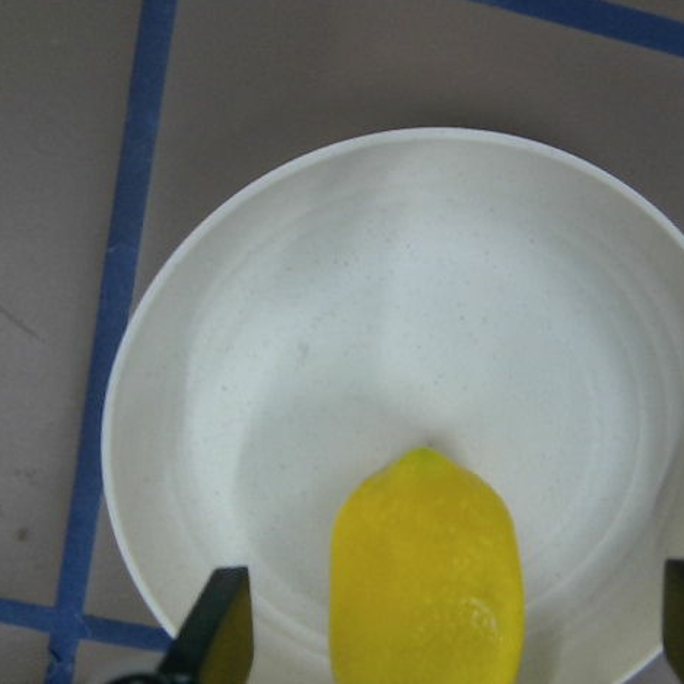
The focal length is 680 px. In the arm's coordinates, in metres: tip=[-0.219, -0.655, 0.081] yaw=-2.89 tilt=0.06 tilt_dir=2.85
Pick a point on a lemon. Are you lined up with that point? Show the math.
Lemon: at (426, 582)
Spot straight below the gripper: (442, 536)
Offset right in the picture ~ -0.005 m
Offset up in the picture ~ -0.011 m
Picture right, in the arm's axes = (cos(yaw), sin(yaw)) = (cos(-2.89), sin(-2.89)) = (-0.969, -0.249)
Picture up, in the arm's axes = (-sin(yaw), cos(yaw)) = (0.249, -0.969)
Move = offset right * picture right + offset up * picture up = -0.005 * (-0.969, -0.249) + (-0.011) * (0.249, -0.969) = (0.002, 0.012) m
Goal = tip + move = (-0.219, -0.655) + (0.002, 0.012) = (-0.217, -0.643) m
Distance to move = sqrt(0.002**2 + 0.012**2) = 0.012 m
Lined up (within 0.02 m)? 0.012 < 0.02, so yes
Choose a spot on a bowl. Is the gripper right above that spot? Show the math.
Bowl: at (465, 293)
Spot straight below the gripper: (442, 536)
Offset right in the picture ~ 0.014 m
Offset up in the picture ~ 0.062 m
Picture right, in the arm's axes = (cos(yaw), sin(yaw)) = (cos(-2.89), sin(-2.89)) = (-0.969, -0.249)
Picture up, in the arm's axes = (-sin(yaw), cos(yaw)) = (0.249, -0.969)
Move = offset right * picture right + offset up * picture up = 0.014 * (-0.969, -0.249) + 0.062 * (0.249, -0.969) = (0.002, -0.064) m
Goal = tip + move = (-0.219, -0.655) + (0.002, -0.064) = (-0.217, -0.719) m
Distance to move = sqrt(0.002**2 + (-0.064)**2) = 0.064 m
Lined up (within 0.02 m)? 0.064 >= 0.02, so no
